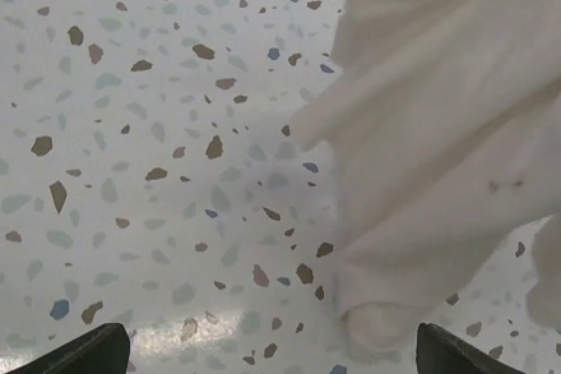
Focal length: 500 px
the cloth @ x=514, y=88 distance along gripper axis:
120 millimeters
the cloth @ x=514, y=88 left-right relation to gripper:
right
